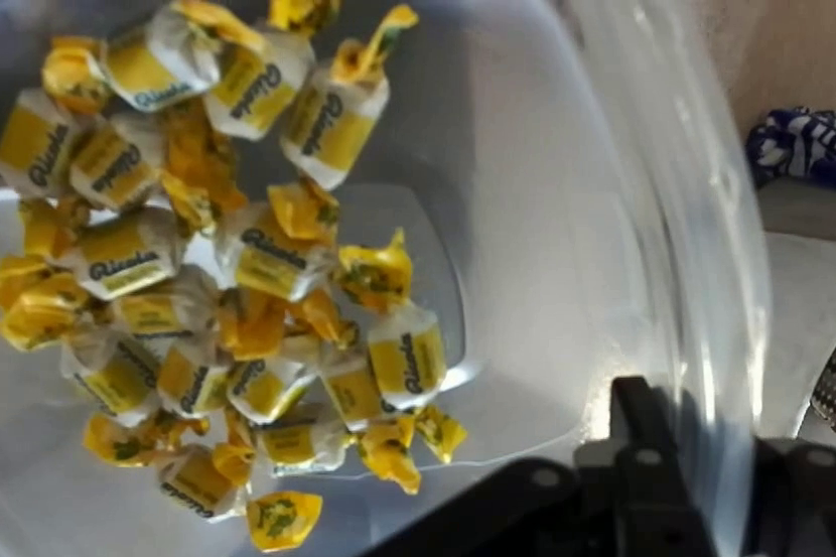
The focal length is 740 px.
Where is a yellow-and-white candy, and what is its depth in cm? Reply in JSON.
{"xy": [123, 258], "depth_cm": 16.8}
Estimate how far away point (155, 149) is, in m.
0.164
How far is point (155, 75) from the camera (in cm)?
15.2
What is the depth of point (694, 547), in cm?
9.6
